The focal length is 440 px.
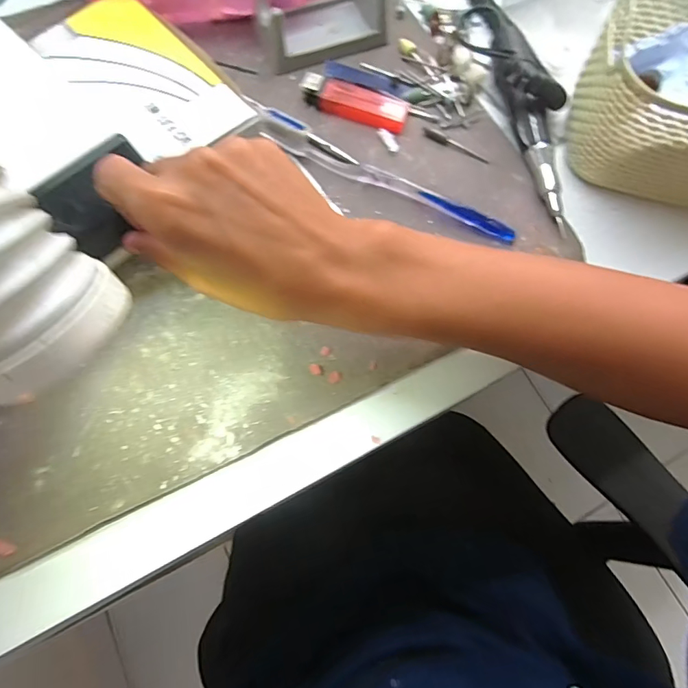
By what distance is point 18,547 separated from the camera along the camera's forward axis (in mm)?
228

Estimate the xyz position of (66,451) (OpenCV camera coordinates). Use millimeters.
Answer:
(-152, 58, 242)

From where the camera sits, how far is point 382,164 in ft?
1.016

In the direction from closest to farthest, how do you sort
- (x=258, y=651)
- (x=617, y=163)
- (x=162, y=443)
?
(x=162, y=443)
(x=617, y=163)
(x=258, y=651)

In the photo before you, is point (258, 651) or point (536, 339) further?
point (258, 651)

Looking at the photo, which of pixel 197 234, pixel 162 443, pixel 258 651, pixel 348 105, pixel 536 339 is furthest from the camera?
pixel 258 651

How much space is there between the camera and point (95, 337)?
0.514 ft

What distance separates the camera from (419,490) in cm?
45.3

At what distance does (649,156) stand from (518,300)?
157mm

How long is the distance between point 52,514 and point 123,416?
0.059 metres

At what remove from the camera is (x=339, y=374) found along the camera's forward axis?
0.263 metres

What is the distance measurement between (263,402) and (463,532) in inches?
11.41

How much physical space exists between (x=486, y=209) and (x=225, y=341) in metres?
0.200

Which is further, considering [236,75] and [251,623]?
[251,623]

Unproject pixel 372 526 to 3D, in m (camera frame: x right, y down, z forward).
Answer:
(0.028, 0.180, 0.442)

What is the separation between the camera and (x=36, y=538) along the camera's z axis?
9.09 inches

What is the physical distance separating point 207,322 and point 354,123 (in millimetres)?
182

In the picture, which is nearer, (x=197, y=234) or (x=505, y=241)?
(x=197, y=234)

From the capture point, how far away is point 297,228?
204 millimetres

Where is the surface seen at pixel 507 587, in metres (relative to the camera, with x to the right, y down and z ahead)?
(0.157, 0.233, 0.429)

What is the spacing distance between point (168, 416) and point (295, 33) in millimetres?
307

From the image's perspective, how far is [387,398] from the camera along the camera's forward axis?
10.42 inches

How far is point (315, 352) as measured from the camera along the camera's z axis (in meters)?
0.265
